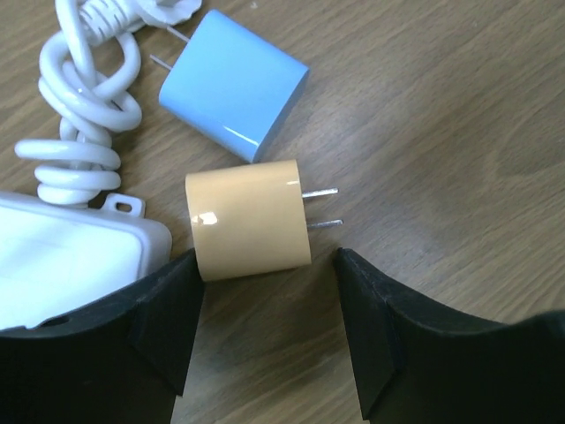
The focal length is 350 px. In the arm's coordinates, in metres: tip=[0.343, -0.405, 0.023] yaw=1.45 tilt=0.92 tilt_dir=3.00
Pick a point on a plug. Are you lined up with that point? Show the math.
Plug: pixel (232, 86)
Going straight down, the gripper lands at: (271, 254)
Error right in the picture ~ -0.013 m
Error up in the picture ~ 0.063 m
Picture right, in the arm's axes = (cos(yaw), sin(yaw)) = (cos(1.45), sin(1.45)) = (0.121, 0.993)
Picture up, in the arm's axes = (-sin(yaw), cos(yaw)) = (-0.993, 0.121)
Move = error right * picture right + error up * picture up = -0.013 * (0.121, 0.993) + 0.063 * (-0.993, 0.121) = (-0.064, -0.005) m
Goal = tip + move = (0.343, -0.405) + (-0.064, -0.005) = (0.279, -0.410) m
Distance to move = sqrt((-0.064)**2 + (-0.005)**2) = 0.064 m
Lined up (within 0.02 m)? 0.064 >= 0.02, so no
